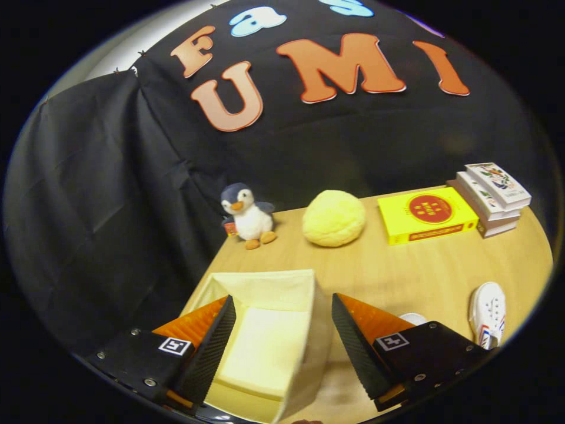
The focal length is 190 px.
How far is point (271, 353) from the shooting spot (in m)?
0.272

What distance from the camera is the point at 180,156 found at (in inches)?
33.45

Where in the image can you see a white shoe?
[488,311]

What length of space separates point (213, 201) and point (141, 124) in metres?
0.637

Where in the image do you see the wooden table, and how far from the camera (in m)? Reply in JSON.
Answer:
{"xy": [426, 270], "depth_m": 0.298}

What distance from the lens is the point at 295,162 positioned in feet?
2.339

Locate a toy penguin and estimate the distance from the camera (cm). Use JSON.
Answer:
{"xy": [248, 214], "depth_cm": 57.3}

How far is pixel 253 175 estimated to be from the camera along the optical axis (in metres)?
0.834

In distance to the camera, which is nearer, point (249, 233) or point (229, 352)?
point (229, 352)

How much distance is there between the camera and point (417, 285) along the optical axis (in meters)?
0.284

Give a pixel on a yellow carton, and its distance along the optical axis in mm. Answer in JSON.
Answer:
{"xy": [426, 214], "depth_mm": 383}

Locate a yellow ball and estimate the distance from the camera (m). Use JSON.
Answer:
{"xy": [333, 217], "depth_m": 0.426}

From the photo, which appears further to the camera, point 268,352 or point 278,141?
point 278,141

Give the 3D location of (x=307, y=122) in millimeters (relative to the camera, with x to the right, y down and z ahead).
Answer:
(85, -348, 589)

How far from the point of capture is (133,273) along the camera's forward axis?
24.26 inches

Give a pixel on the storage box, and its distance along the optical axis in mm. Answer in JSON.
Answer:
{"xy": [274, 330], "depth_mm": 319}

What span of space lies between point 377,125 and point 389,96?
127 mm

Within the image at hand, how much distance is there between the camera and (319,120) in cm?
56.7

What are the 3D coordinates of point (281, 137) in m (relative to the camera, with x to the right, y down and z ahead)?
(-0.003, -0.314, 0.662)

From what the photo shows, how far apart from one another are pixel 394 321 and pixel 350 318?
0.029 m

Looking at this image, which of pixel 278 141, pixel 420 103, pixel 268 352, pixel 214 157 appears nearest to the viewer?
pixel 268 352

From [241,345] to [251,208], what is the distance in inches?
16.81

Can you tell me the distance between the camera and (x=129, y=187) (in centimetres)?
66.8
